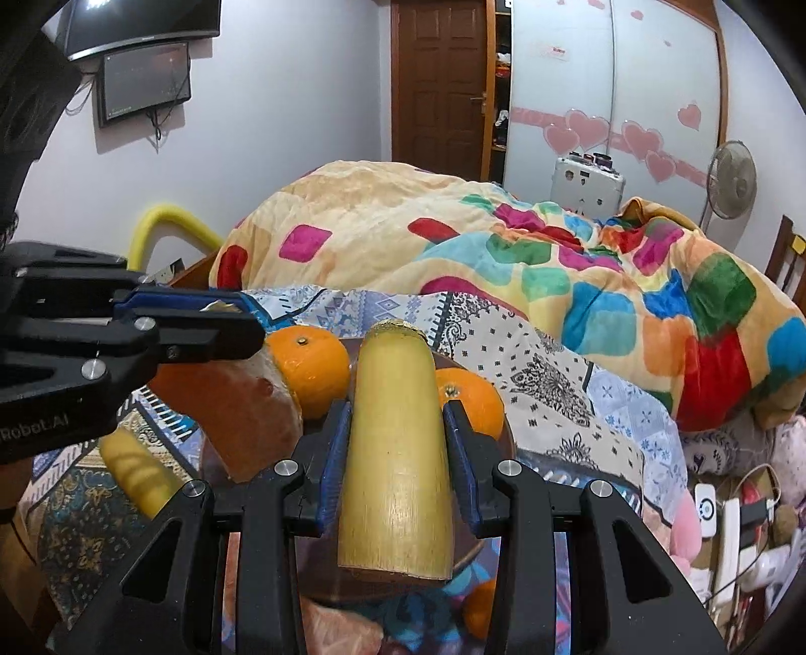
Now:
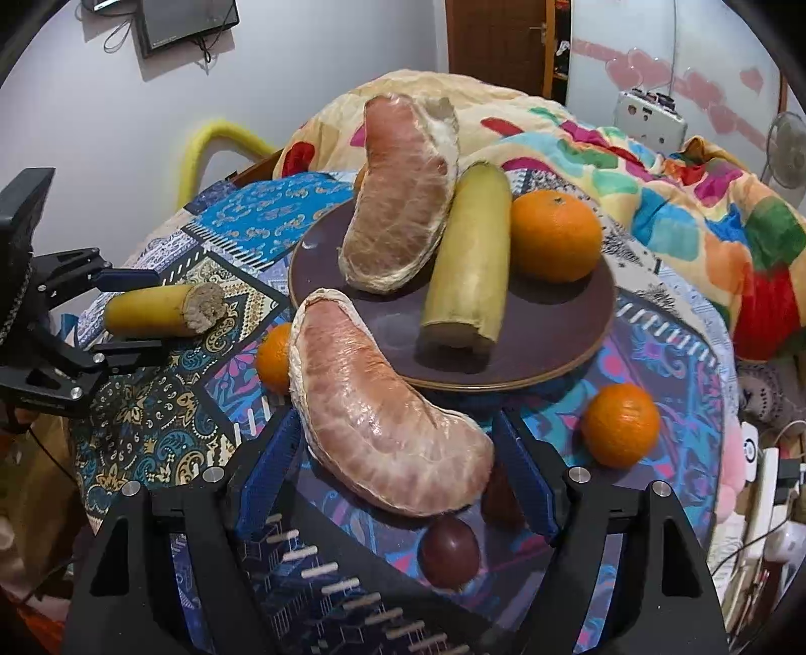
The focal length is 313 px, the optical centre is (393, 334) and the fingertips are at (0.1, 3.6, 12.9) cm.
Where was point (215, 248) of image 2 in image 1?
[142, 399]
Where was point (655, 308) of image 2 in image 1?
[567, 461]
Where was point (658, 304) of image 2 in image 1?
[570, 460]
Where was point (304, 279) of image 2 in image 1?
[212, 464]
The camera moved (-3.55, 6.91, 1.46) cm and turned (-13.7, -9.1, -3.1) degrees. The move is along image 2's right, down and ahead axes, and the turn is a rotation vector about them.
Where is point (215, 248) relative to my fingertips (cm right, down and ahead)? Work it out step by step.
Match in image 1: (142, 399)
Lens distortion: too large to triangulate
Depth by eye: about 24.1 cm
Right of the camera: about -16.1 cm
Down from the camera: about -7.7 cm
Offset = (right, down, depth) - fingertips = (-16.1, -7.7, 24.1) - (0.1, 3.6, 12.9) = (-16.2, -11.3, 11.2) cm
Between the fingers? no
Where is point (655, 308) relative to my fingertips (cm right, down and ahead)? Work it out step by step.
Match in image 1: (567, 461)
Lens distortion: too large to triangulate
Depth by eye: about 14.9 cm
Right of the camera: about 17.0 cm
Down from the camera: about -1.7 cm
Offset = (right, down, depth) - fingertips = (17.0, -1.7, 14.9) - (0.1, 3.6, 12.9) = (16.9, -5.3, 2.0) cm
Between the fingers? no
